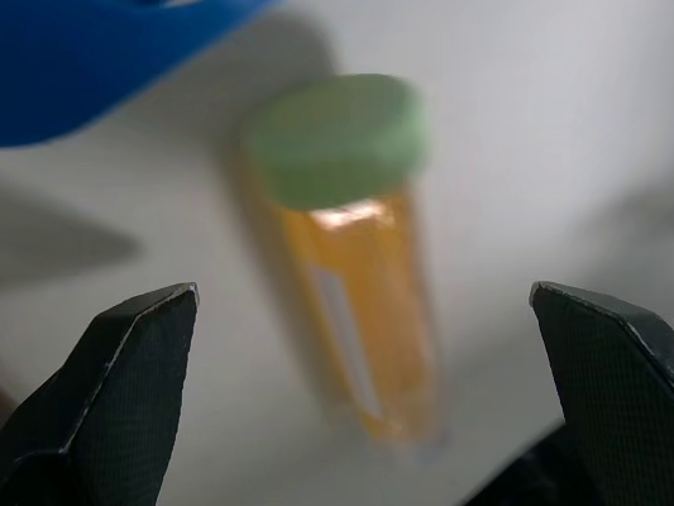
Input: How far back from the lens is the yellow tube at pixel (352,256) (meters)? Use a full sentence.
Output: The distance between the camera and the yellow tube at pixel (352,256) comes out to 0.11 m.
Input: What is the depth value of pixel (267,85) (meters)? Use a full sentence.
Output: The estimated depth of pixel (267,85) from the camera is 0.11 m.
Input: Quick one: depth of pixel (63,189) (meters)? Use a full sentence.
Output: The camera depth at pixel (63,189) is 0.10 m.
